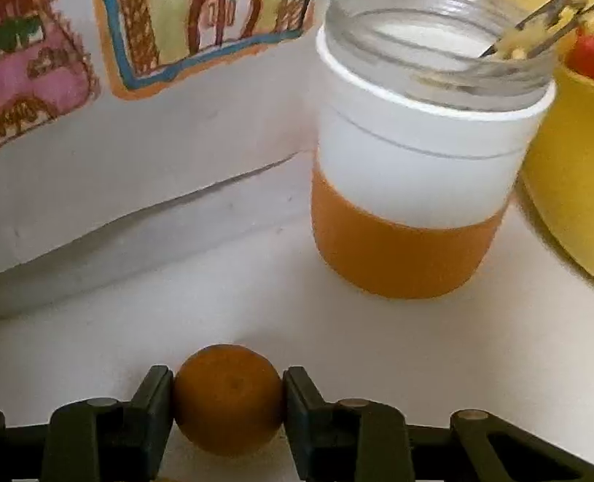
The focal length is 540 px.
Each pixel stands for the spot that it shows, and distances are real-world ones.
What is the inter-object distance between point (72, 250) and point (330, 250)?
0.101 m

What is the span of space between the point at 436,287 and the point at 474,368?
3.5cm

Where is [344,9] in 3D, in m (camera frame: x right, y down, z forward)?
(0.018, -0.080, 0.177)

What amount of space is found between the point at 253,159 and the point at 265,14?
0.201 feet

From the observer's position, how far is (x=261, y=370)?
0.138 meters

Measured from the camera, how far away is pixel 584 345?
20.4cm

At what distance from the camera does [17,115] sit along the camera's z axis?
0.140 m

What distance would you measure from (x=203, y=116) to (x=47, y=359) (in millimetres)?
105

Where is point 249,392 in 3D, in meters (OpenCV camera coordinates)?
(-0.011, 0.038, 0.132)

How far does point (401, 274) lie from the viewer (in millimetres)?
201

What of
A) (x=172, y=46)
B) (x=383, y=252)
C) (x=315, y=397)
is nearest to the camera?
(x=315, y=397)

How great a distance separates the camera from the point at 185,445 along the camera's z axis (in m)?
0.164

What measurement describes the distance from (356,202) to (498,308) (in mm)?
80

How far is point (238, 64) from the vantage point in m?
0.180

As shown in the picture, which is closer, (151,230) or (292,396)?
(292,396)

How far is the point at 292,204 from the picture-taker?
0.797 ft

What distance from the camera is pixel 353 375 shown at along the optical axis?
18.9 centimetres

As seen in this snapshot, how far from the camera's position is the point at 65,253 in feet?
0.637

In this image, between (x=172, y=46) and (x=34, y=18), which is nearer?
(x=34, y=18)

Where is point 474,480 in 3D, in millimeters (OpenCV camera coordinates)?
(27, 34, 72)

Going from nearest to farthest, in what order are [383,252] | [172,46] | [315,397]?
[315,397], [172,46], [383,252]

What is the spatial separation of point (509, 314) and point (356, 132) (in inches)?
4.09

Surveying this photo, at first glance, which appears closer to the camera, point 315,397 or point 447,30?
point 315,397
